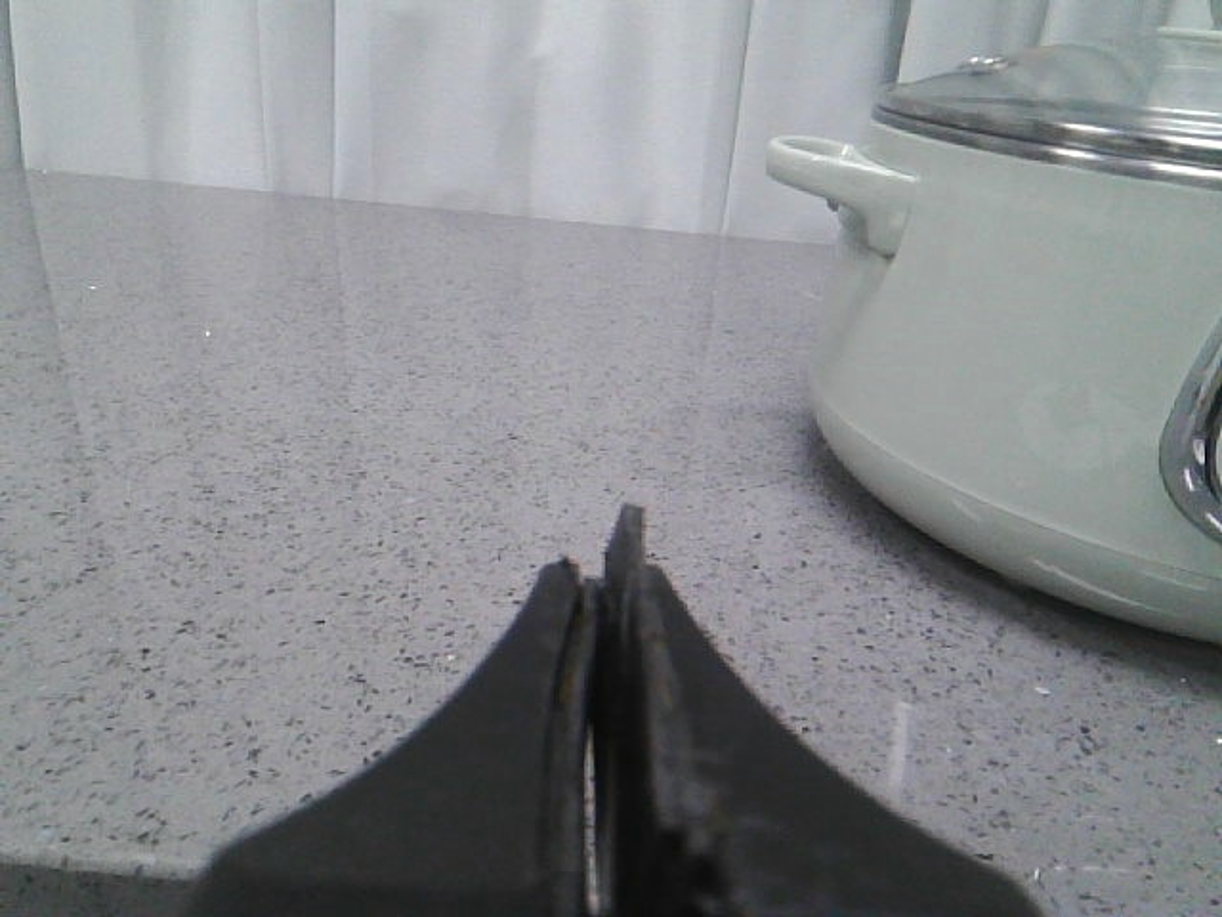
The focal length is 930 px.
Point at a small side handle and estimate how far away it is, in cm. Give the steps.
Pixel: (839, 180)
Endpoints: (766, 153), (906, 219)
Apparent size = √((906 - 766)² + (219 - 153)²) = 155 px
Actual size ≈ 5.3 cm
Distance = focal length × actual size / apparent size = 930 × 5.3 / 155 = 31.8 cm
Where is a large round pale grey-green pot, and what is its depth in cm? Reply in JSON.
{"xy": [1033, 383], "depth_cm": 26.0}
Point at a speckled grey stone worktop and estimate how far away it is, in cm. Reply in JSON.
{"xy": [342, 440], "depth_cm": 36.2}
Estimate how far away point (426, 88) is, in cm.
73.2
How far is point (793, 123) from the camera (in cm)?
73.6
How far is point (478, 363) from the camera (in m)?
0.453
